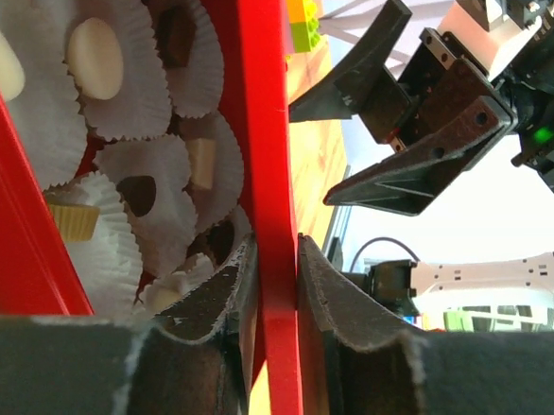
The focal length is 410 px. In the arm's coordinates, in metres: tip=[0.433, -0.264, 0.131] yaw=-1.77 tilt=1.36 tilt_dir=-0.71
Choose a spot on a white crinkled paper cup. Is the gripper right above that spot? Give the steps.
White crinkled paper cup: pixel (147, 103)
Going straight down, the gripper lands at: (71, 238)
Error right in the image: about 0.044 m
Error up in the image: about 0.080 m
Image right, in the arm's axes = (cos(yaw), sin(yaw)) = (cos(-1.77), sin(-1.77)) = (-0.198, -0.980)
Image up, in the arm's axes = (-sin(yaw), cos(yaw)) = (0.980, -0.198)
Move = error right * image right + error up * image up = 0.044 * (-0.198, -0.980) + 0.080 * (0.980, -0.198) = (0.070, -0.059) m
Goal = tip + move = (0.433, -0.264) + (0.070, -0.059) = (0.503, -0.323) m
Length of the move = sqrt(0.070^2 + (-0.059)^2) = 0.092 m
Lined up (within 0.02 m)? 0.092 >= 0.02, so no
